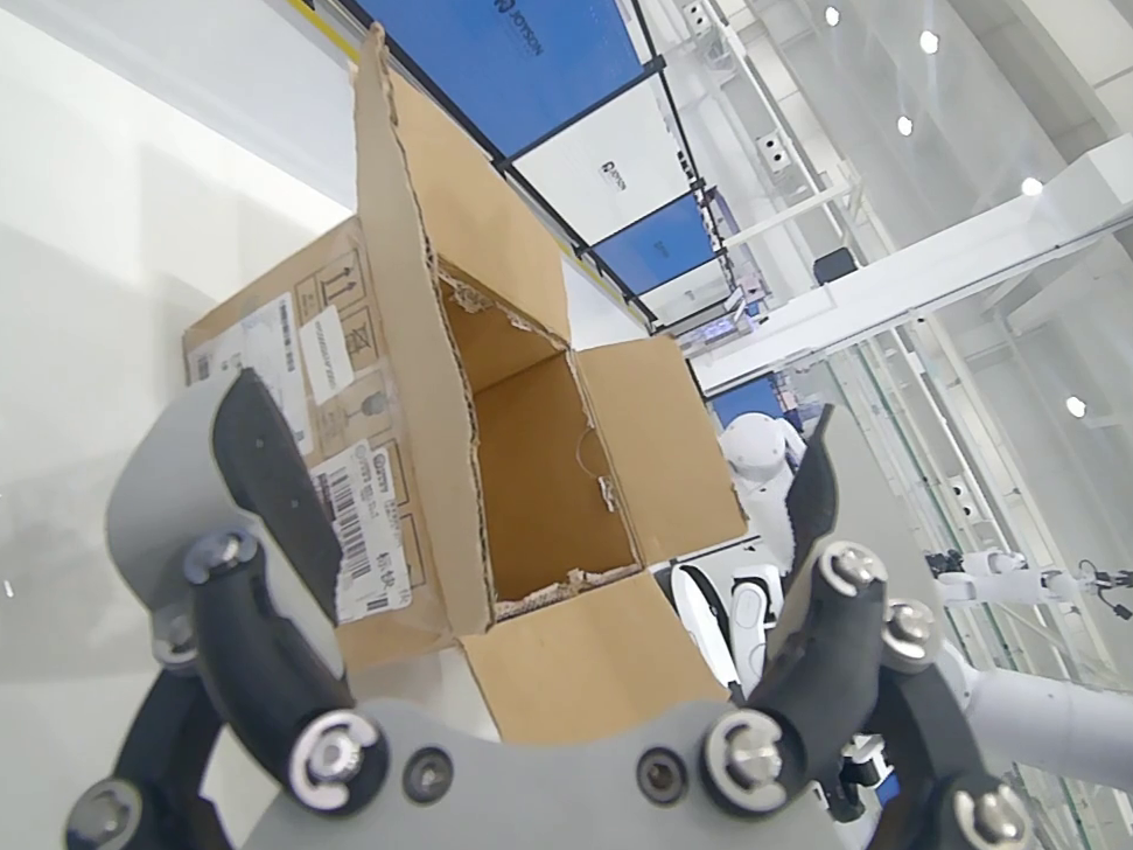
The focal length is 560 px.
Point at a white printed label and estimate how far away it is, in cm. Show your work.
Location: (355, 483)
Edge pixels: (347, 448), (376, 613)
Apparent size = √((376 − 347)² + (613 − 448)²) = 168 px
Physical size ≈ 7.7 cm
Depth = focal length × physical size / apparent size = 560 × 7.7 / 168 = 25.7 cm
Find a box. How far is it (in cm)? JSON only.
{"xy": [531, 471], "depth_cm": 57.4}
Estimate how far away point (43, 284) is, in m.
0.30
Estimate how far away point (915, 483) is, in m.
5.90
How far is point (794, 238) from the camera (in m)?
5.91
